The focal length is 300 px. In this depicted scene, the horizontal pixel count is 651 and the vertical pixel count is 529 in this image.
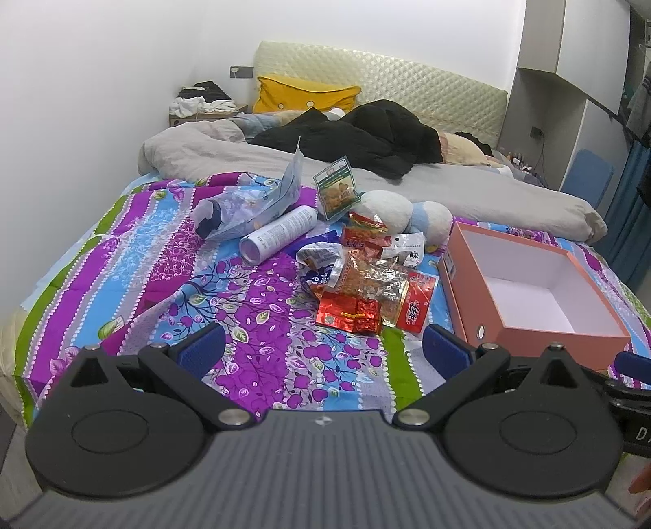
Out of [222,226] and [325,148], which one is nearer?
[222,226]

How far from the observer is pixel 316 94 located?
1736 mm

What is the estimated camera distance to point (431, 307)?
0.529 meters

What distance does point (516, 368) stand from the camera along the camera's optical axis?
7.8 cm

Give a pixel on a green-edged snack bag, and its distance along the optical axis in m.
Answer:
[337,188], 0.737 m

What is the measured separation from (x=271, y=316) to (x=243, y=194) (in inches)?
13.72

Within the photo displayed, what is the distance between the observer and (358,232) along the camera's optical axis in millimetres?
635

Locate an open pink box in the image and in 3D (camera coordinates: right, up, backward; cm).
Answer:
[533, 322], at (44.1, -14.2, -52.4)

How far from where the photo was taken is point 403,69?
68.47 inches

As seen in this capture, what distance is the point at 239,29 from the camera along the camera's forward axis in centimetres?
165.3

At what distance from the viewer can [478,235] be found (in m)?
0.590

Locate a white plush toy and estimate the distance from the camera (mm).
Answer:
[400, 212], 655 mm

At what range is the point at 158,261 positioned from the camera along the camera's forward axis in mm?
512

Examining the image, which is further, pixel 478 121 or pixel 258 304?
pixel 478 121

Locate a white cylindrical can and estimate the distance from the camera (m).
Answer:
(278, 238), 0.592 m

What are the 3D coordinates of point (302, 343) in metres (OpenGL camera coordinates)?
(-0.032, -0.125, -0.419)

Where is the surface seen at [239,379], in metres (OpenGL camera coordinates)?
(-0.111, -0.162, -0.360)

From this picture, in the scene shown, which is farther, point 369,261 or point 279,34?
point 279,34

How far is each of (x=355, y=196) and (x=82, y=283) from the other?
613mm

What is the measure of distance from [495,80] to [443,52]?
464mm

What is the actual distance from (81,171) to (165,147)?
513mm
